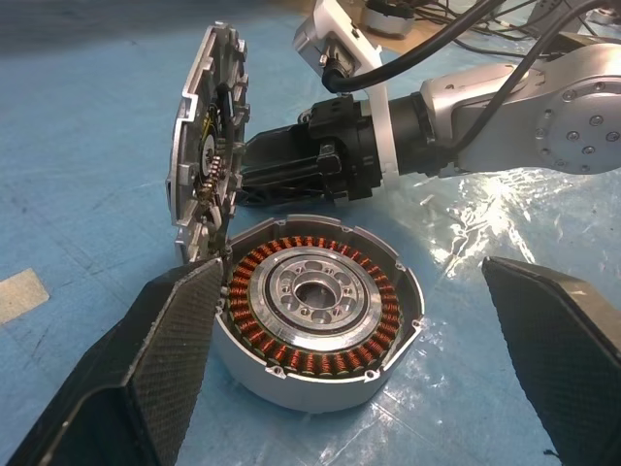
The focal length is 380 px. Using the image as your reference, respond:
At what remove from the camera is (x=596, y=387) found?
6.5 centimetres

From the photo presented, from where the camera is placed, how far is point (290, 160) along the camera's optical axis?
0.236 m

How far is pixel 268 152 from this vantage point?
24.5 cm

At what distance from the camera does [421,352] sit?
20.4 cm

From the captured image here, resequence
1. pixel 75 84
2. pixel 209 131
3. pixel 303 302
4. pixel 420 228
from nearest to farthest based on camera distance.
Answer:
pixel 209 131 → pixel 303 302 → pixel 420 228 → pixel 75 84

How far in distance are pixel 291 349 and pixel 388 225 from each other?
5.83 inches

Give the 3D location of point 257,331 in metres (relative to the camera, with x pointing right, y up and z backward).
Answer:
(-0.023, -0.041, -0.162)

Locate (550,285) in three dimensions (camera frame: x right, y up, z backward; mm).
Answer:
(49, -11, -78)

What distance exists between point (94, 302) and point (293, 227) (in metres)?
0.110

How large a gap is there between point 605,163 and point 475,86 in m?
0.081

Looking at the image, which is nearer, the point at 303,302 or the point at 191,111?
the point at 191,111

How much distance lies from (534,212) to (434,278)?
0.490 feet

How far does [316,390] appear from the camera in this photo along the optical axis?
147 mm

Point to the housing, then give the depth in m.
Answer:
(320, 302), 0.186 m

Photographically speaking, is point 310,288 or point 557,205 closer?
point 310,288

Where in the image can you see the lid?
[206,175]

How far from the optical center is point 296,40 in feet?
0.671

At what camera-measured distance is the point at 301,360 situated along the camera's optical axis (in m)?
0.157

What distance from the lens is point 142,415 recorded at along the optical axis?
6.1 centimetres
